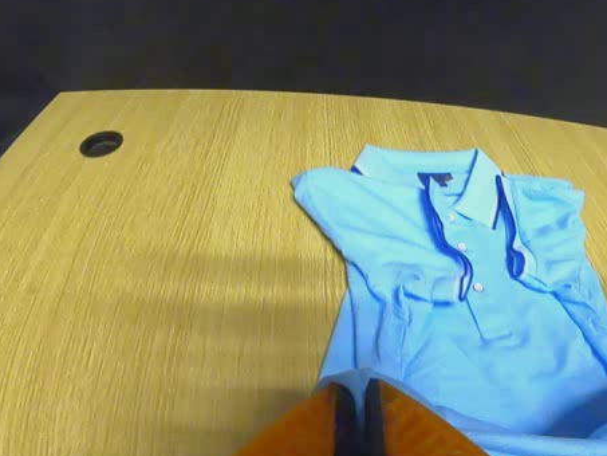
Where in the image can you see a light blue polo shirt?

x=468, y=294

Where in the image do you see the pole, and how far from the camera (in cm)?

I can't spot any pole.

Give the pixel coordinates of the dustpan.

I don't see any dustpan in this image.

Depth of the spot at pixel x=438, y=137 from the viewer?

Maybe 53.8 cm.

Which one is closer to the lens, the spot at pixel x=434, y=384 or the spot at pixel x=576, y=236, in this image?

It looks like the spot at pixel x=434, y=384 is nearer.

